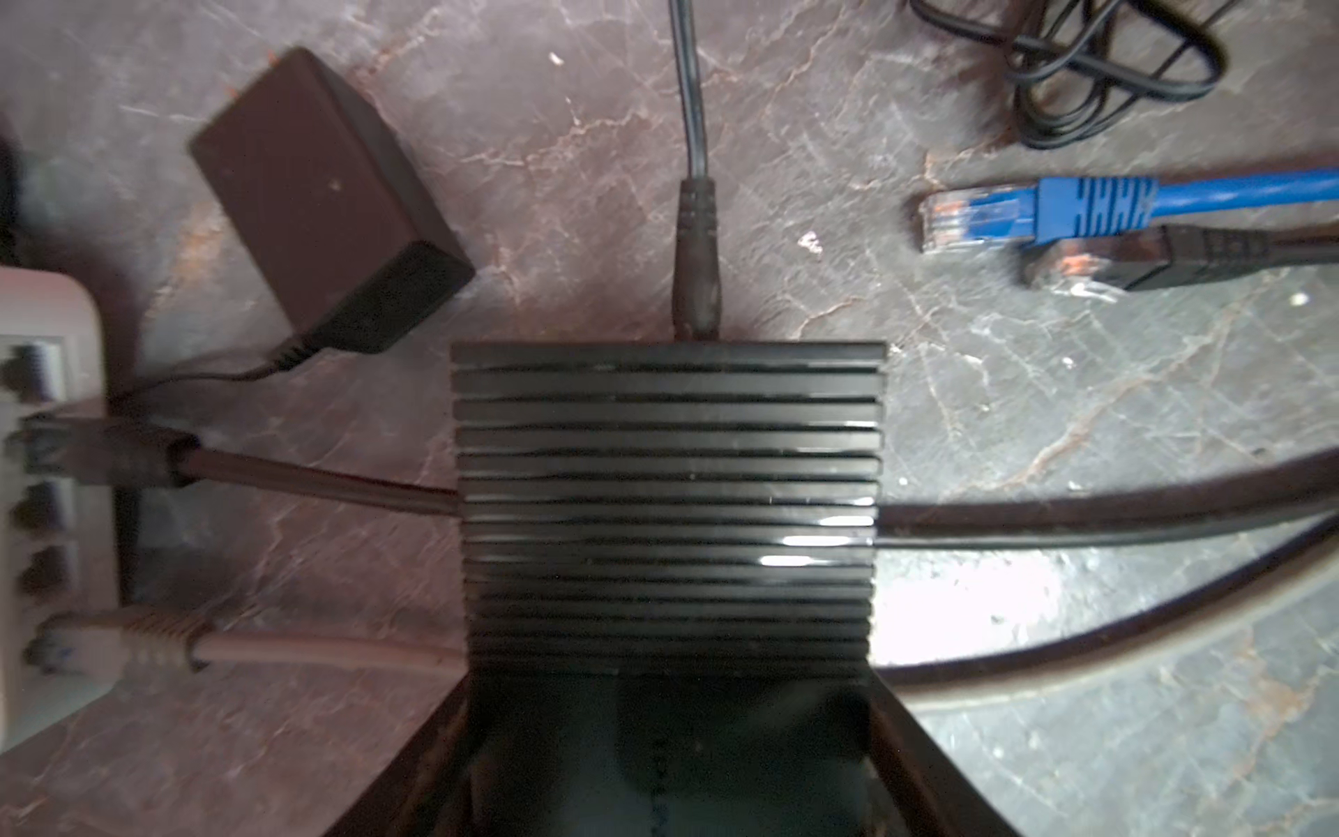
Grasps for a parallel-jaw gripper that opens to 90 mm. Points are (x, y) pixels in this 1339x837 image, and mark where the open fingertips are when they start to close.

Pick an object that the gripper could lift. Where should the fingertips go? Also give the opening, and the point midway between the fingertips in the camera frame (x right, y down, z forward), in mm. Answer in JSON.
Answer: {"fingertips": [[296, 349], [490, 202]], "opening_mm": 60, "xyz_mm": [-68, -32, 118]}

